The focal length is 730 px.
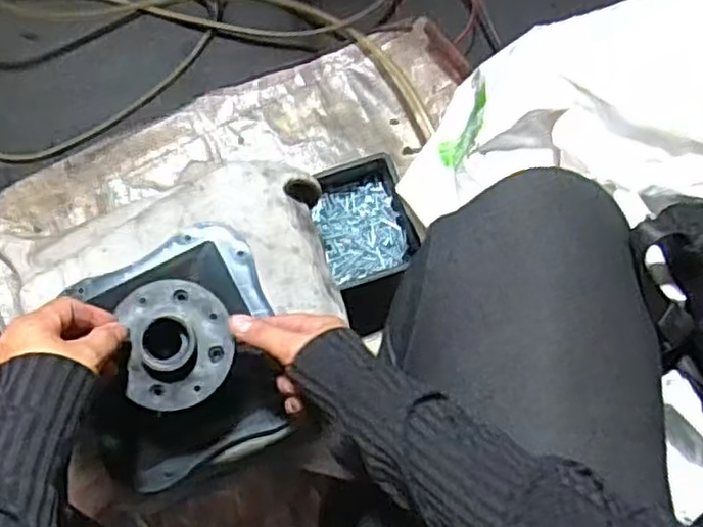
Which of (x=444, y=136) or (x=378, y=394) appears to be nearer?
(x=378, y=394)

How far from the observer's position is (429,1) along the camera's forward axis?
0.989 m

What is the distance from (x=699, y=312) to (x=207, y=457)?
38.8 cm

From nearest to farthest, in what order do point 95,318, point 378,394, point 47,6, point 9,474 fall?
point 9,474, point 378,394, point 95,318, point 47,6

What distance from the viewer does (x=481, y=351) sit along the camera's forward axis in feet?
1.650

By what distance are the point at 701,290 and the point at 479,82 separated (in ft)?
0.879

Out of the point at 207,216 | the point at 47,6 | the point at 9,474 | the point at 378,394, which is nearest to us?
the point at 9,474

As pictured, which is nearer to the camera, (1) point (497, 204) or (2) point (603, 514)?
(2) point (603, 514)

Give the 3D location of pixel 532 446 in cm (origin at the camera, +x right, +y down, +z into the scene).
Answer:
(11.4, 11.6, 47.5)

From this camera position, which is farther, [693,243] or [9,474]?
[693,243]

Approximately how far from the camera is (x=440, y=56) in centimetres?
95.4

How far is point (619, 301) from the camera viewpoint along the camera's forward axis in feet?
1.671

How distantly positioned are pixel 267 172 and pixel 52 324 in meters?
0.253

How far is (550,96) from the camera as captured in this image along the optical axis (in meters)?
0.605

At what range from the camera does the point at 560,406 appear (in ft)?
1.583

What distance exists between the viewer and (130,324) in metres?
0.546

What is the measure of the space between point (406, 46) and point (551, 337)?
57.2cm

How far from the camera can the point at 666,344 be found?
52.5 cm

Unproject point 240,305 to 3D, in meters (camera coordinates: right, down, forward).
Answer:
(-0.095, 0.036, 0.623)

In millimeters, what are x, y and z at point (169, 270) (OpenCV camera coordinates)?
(-158, 6, 624)

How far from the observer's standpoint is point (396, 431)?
449mm

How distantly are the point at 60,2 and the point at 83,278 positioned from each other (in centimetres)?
50.1

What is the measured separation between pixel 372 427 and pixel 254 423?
17.7 cm
